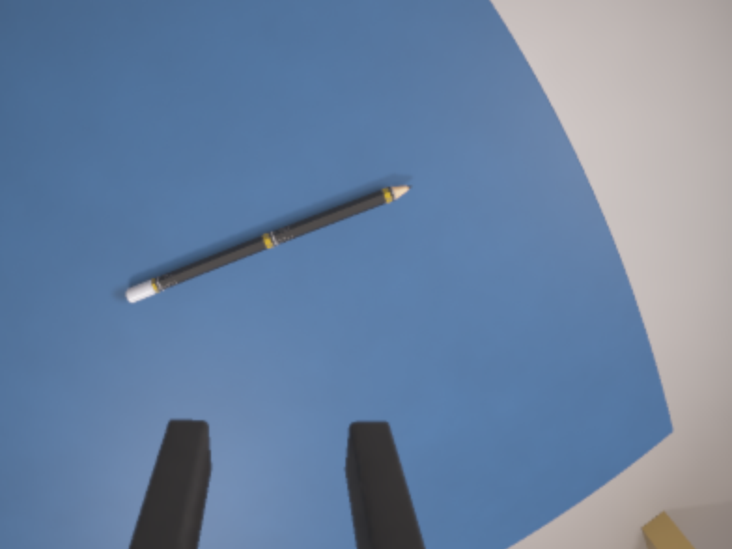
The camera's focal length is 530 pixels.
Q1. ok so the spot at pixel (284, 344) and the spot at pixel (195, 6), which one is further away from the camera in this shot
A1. spot at pixel (284, 344)

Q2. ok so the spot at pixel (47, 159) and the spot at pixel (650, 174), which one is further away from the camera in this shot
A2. spot at pixel (650, 174)

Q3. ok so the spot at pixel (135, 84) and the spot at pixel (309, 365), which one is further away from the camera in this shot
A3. spot at pixel (309, 365)

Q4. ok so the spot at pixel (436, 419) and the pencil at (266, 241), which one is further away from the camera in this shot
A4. spot at pixel (436, 419)

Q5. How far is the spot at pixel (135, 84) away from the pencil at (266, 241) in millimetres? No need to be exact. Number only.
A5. 94

